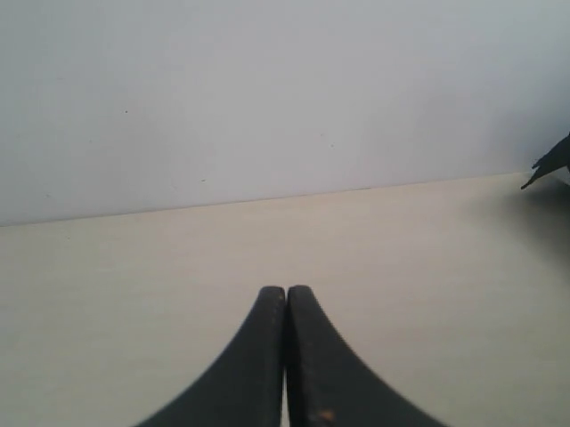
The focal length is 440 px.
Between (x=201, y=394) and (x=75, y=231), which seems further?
(x=75, y=231)

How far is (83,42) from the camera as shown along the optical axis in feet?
1.88

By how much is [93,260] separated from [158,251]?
82 millimetres

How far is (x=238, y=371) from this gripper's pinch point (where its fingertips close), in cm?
4.5

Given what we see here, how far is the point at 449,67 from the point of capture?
629 mm

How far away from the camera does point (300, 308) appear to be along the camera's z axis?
0.10 m

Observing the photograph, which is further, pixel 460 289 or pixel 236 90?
pixel 236 90

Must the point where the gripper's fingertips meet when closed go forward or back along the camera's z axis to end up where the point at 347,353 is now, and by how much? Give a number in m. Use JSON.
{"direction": "back", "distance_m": 0.037}

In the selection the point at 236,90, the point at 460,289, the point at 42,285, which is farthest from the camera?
the point at 236,90

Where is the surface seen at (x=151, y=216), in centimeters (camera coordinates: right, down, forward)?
(-20.1, 3.1, 66.9)

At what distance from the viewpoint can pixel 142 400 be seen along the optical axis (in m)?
0.36

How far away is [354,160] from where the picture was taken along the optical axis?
0.69 m

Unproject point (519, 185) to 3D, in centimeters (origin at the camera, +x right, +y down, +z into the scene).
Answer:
(35.5, -1.6, 66.7)

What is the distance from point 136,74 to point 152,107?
4.8 centimetres

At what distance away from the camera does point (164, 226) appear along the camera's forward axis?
2.089 feet

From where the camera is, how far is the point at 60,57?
57.8 centimetres

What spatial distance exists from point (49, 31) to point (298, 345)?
2.005 ft

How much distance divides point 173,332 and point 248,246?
0.532ft

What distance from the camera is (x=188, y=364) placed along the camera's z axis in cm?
39.5

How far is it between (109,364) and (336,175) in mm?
422

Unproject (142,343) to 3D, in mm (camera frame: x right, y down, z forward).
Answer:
(-135, 142, 424)

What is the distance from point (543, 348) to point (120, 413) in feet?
1.17

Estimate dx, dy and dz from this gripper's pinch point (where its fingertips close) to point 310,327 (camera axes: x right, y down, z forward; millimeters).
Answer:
(6, -4, -28)

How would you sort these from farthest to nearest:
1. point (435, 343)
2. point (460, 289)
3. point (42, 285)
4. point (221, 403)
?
point (42, 285)
point (460, 289)
point (435, 343)
point (221, 403)

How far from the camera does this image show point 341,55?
1.994 ft

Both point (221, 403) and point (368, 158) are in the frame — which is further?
point (368, 158)

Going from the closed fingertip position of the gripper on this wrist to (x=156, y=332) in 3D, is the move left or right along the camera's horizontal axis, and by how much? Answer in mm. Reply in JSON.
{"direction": "left", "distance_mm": 126}
